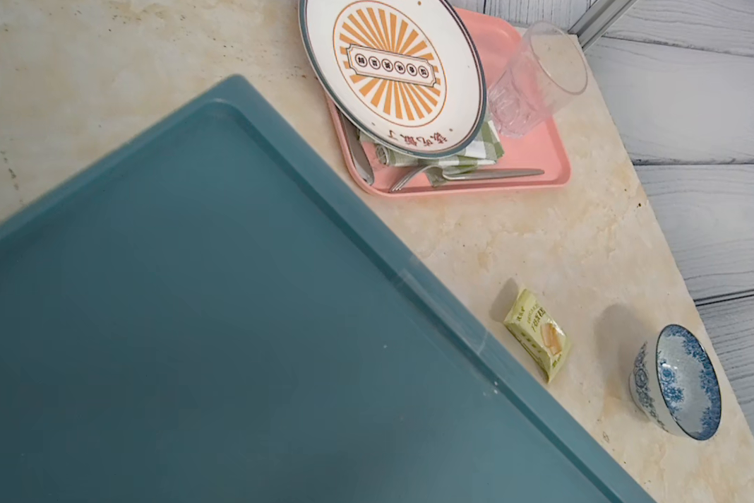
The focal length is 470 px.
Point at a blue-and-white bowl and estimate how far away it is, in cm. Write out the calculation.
Location: (689, 397)
Edges: (644, 343), (715, 432)
Span in the image = √((715 - 644)² + (432 - 343)²) = 114 px
Real span ≈ 12.1 cm
Distance from the camera = focal length × real span / span in the image = 470 × 12.1 / 114 = 49.9 cm
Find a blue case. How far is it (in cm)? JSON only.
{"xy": [345, 465], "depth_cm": 11.5}
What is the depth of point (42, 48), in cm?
31.3
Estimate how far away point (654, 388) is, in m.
0.49
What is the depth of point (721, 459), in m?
0.59
